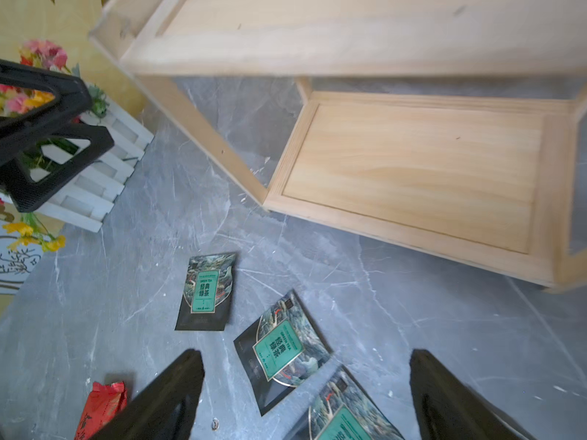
I wonder if the point at 360,317 is further away from the camera than the point at 444,56. (yes/no)
yes
Along the viewing direction, how far away is the point at 435,422?
around 0.065 m
What distance separates the point at 44,352 from the camera?
around 0.392 m
What's the camera's distance to the point at 226,72?
around 0.131 m
